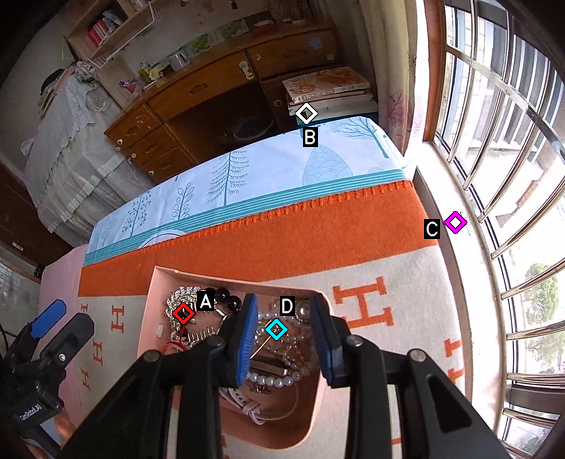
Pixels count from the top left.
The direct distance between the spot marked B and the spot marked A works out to 0.62 metres.
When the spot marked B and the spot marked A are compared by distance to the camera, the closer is the spot marked A.
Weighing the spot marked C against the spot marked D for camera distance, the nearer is the spot marked D.
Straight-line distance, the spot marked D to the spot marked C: 0.61 metres.
